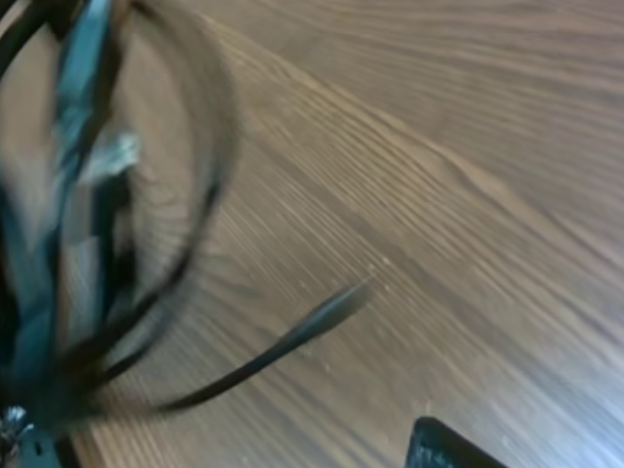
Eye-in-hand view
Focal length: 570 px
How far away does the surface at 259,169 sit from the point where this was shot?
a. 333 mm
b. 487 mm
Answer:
b
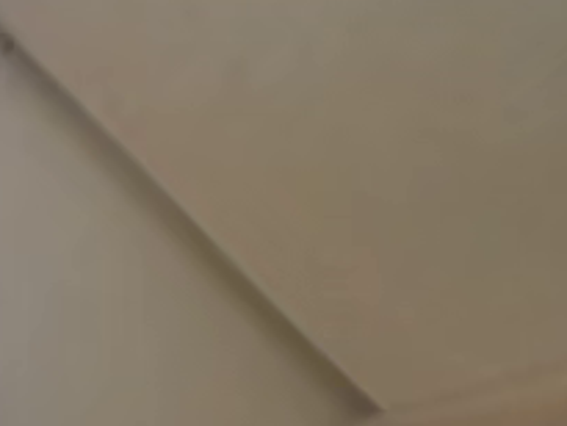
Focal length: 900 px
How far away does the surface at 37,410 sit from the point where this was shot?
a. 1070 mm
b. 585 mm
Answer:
a
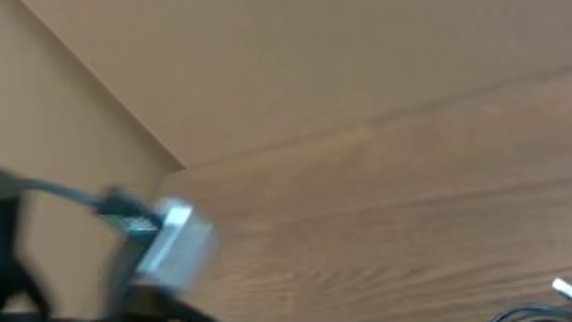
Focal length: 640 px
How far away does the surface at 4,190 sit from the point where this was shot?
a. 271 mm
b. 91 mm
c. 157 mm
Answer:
a
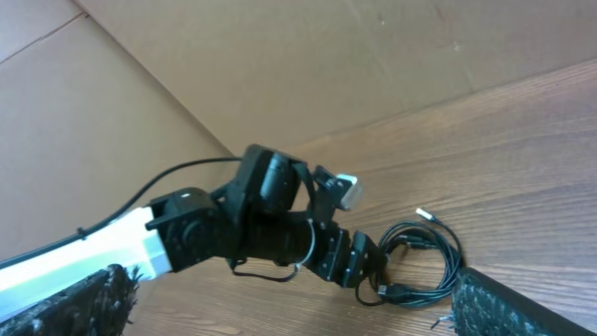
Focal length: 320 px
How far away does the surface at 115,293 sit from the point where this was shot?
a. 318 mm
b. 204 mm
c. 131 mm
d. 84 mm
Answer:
d
